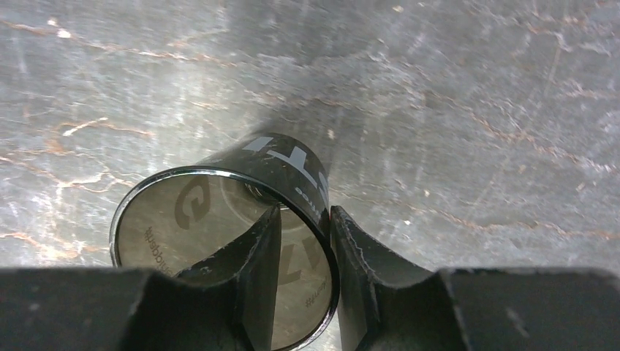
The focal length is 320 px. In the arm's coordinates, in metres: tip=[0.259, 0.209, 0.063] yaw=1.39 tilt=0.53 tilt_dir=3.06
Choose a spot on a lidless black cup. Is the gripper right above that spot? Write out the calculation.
Lidless black cup: pixel (194, 205)
Going straight down, the gripper lands at: (311, 171)
Gap right in the image ≈ -0.056 m
Gap up in the image ≈ -0.001 m
Image right, in the arm's axes = (cos(yaw), sin(yaw)) = (cos(1.39), sin(1.39)) = (0.180, 0.984)
Image up, in the arm's axes = (-sin(yaw), cos(yaw)) = (-0.984, 0.180)
Move = gap right × image right + gap up × image up = -0.056 × (0.180, 0.984) + (-0.001) × (-0.984, 0.180) = (-0.009, -0.055) m
New position = tip + move = (0.259, 0.209) + (-0.009, -0.055) = (0.250, 0.154) m
Distance to move = √((-0.009)² + (-0.055)²) = 0.056 m
Lined up (within 0.02 m)? 0.056 ≥ 0.02, so no
